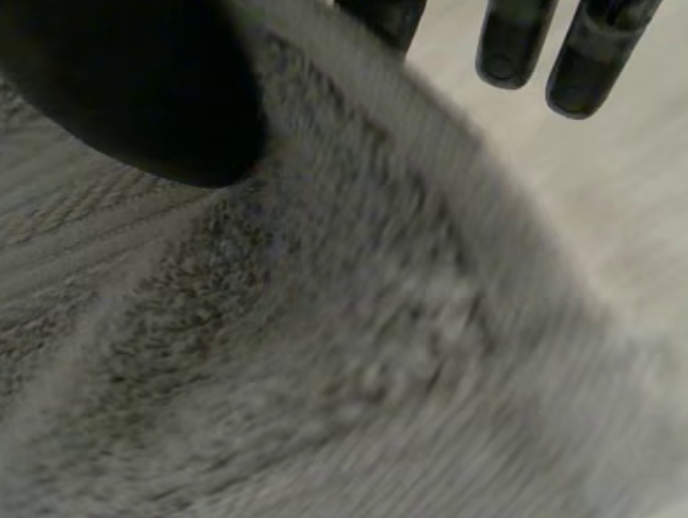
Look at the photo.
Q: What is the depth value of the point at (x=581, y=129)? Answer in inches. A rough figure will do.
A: 22 inches
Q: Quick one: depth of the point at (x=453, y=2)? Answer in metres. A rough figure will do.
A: 0.59 metres
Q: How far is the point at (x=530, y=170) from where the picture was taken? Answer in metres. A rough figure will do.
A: 0.58 metres
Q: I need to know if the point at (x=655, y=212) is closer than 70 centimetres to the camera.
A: Yes
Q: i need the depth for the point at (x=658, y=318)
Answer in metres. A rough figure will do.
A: 0.56 metres
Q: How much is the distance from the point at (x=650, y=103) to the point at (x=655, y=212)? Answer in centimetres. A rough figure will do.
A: 8 centimetres
